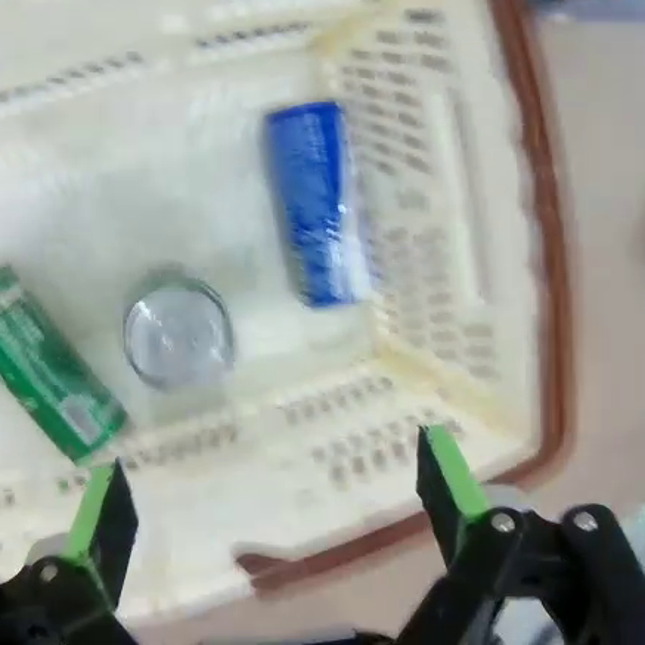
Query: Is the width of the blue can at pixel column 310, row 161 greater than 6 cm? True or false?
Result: False.
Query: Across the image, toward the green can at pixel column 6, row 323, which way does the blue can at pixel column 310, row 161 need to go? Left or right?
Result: Left.
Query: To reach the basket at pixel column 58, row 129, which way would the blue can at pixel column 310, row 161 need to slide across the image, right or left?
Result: Left.
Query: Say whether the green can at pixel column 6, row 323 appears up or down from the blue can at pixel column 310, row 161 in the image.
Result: Down.
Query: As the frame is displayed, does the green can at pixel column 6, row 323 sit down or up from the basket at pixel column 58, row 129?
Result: Down.
